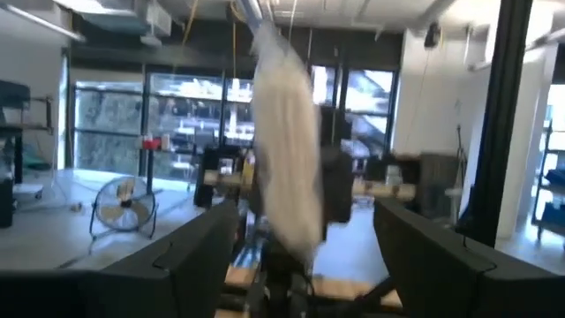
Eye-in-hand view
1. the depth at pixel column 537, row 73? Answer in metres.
3.45 metres.
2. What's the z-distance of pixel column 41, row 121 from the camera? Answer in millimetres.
3782 millimetres.
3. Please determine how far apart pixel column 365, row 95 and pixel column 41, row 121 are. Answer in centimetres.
440 centimetres.
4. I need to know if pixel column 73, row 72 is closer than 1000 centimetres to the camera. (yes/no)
Yes.
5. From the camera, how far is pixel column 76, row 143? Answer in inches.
183 inches.
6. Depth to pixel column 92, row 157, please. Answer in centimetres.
461 centimetres.
